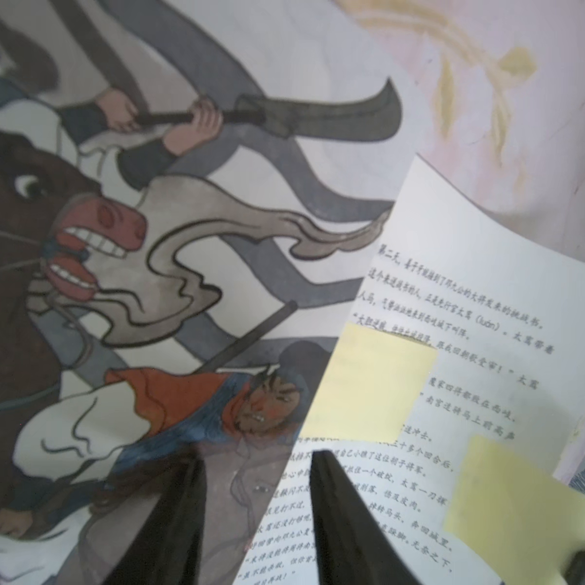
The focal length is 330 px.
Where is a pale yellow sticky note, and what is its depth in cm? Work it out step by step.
Location: (377, 372)
Opposite edges: (350, 439), (392, 334)
Size in pixels = sqrt((392 - 350)^2 + (439 - 334)^2) = 113 px
True size ≈ 5.1 cm
Distance from the camera = focal length * true size / size in pixels = 330 * 5.1 / 113 = 14.9 cm
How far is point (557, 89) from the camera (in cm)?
15.7
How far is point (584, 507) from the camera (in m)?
0.133
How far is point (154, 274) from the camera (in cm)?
7.2
